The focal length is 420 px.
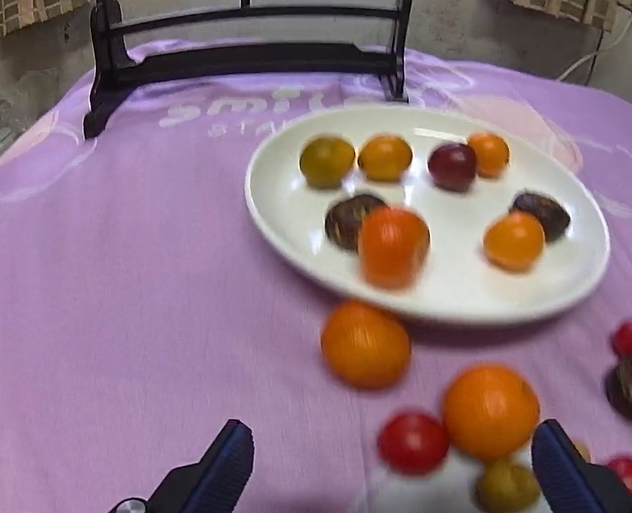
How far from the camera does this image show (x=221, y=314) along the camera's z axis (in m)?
0.229

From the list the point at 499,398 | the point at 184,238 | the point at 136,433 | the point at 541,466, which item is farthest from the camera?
the point at 184,238

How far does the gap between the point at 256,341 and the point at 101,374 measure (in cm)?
9.0

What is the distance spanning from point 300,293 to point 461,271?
10.0 centimetres

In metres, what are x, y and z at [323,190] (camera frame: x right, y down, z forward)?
(0.005, -0.048, 0.305)

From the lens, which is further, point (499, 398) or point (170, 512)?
point (499, 398)

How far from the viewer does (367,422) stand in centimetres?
18.2

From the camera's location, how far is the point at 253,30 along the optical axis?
0.968 m

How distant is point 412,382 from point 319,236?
0.111 metres

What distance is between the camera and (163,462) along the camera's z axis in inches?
6.59

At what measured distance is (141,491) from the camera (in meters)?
0.156

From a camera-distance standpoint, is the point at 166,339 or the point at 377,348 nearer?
the point at 377,348

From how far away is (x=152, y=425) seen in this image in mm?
180

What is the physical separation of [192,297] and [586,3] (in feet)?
3.379

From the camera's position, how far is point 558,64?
0.950 m

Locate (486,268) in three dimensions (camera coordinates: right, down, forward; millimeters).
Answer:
(107, 6, 249)

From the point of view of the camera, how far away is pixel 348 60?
43.5 cm

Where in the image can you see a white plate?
(573,285)
